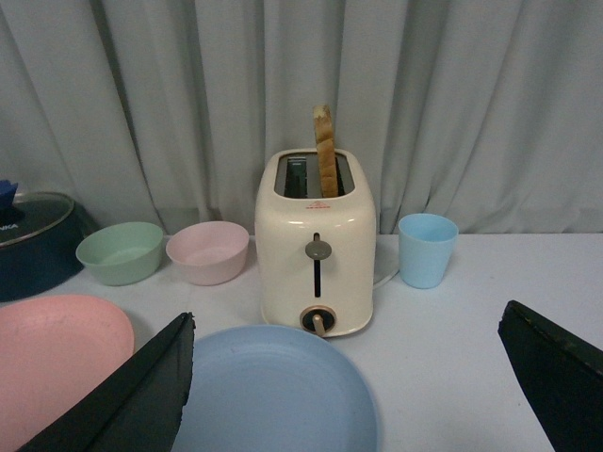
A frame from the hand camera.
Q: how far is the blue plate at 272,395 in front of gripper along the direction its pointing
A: 159 mm.
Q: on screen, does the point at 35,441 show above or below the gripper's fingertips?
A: Below.
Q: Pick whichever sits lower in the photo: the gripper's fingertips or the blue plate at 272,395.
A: The blue plate at 272,395.
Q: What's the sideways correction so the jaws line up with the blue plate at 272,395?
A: Left by 37 mm.
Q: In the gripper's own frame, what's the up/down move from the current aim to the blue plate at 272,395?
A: Down by 253 mm.
